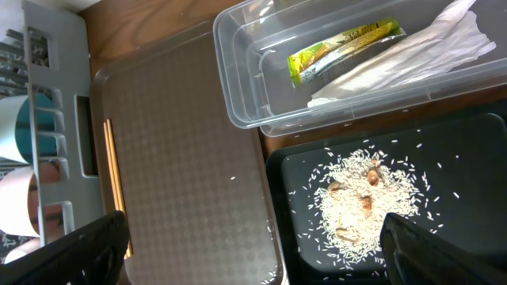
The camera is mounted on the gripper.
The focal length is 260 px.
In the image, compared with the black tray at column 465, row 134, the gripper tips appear lower.
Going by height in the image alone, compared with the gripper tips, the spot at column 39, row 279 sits lower.
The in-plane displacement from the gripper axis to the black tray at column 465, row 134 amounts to 0.233 m right and 0.037 m down.
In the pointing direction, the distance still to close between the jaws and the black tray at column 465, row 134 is 0.186 m.
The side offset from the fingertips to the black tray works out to 0.233 m right.
